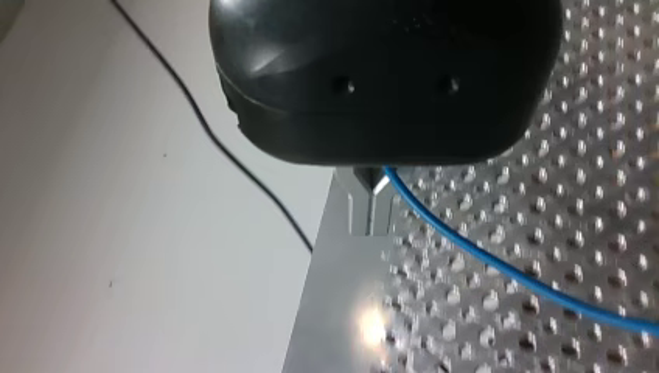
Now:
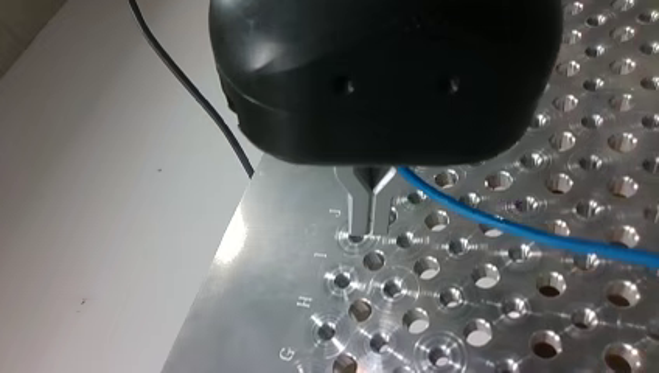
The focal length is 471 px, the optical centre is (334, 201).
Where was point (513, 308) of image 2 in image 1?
[504, 362]
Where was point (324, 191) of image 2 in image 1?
[368, 270]
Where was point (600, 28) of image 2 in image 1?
[562, 141]
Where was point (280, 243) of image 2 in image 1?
[342, 311]
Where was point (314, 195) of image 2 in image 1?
[362, 272]
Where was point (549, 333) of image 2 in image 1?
out of view
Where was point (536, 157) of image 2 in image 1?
[517, 250]
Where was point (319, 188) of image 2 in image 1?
[364, 267]
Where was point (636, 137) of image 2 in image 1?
[584, 237]
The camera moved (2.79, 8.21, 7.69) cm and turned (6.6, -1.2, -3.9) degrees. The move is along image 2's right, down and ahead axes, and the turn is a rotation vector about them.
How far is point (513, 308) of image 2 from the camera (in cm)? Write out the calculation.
Match in image 1: (504, 362)
Lens distortion: small
Corrected for the turn = (504, 362) rotated by (-6.6, 1.2, 3.9) degrees = (510, 439)
Parallax in y = 439 − 308 = 131 px
Pixels from centre = 439 − 201 = 238 px
Depth = (focal length × move down − pixels from centre × move ahead) ÷ parallax = (471 × 8.21 − 238 × 7.69) ÷ 131 = (3866.91 − 1830.22) ÷ 131 = 2036.69 ÷ 131 = 15.5 cm
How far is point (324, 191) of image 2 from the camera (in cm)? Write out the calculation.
Match in image 1: (368, 270)
Lens distortion: small
Corrected for the turn = (368, 270) rotated by (-6.6, 1.2, 3.9) degrees = (372, 329)
Parallax in y = 329 − 191 = 138 px
Pixels from centre = 329 − 201 = 128 px
Depth = (focal length × move down − pixels from centre × move ahead) ÷ parallax = (471 × 8.21 − 128 × 7.69) ÷ 138 = (3866.91 − 984.32) ÷ 138 = 2882.59 ÷ 138 = 20.9 cm
